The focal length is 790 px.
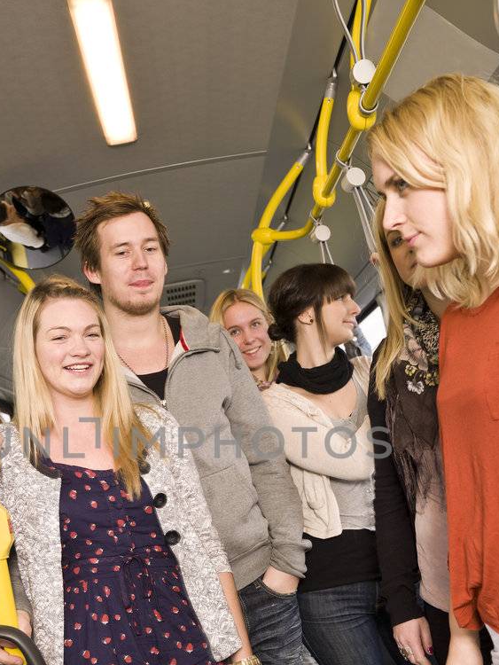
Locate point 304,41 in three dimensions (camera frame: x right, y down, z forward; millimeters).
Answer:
(212, -1161, 3441)

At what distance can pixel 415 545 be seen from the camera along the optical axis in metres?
2.25

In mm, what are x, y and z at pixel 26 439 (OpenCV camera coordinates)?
(-560, 268, 1933)

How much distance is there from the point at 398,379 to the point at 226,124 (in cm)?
228

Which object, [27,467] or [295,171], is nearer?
[27,467]

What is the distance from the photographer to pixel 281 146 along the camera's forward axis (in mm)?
4298

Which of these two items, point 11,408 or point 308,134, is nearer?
point 11,408

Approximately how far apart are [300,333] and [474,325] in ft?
5.11

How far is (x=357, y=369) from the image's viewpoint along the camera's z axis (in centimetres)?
299

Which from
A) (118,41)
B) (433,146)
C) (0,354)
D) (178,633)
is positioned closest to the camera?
(433,146)

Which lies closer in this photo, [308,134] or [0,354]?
[0,354]

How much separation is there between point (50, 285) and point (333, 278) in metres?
1.23

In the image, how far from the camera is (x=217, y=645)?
192 centimetres

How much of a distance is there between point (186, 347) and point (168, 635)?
915 millimetres

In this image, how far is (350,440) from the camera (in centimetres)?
273

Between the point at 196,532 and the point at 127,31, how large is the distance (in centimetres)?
201

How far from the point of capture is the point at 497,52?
127 inches

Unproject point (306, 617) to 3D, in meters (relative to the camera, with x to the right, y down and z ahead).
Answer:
(0.19, 0.96, 2.60)

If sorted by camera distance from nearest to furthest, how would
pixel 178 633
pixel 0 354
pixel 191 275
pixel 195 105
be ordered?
pixel 178 633, pixel 0 354, pixel 195 105, pixel 191 275

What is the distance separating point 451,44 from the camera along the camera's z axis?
331 centimetres

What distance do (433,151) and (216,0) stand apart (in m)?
1.98

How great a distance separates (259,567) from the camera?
232 cm

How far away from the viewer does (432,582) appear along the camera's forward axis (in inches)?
79.5
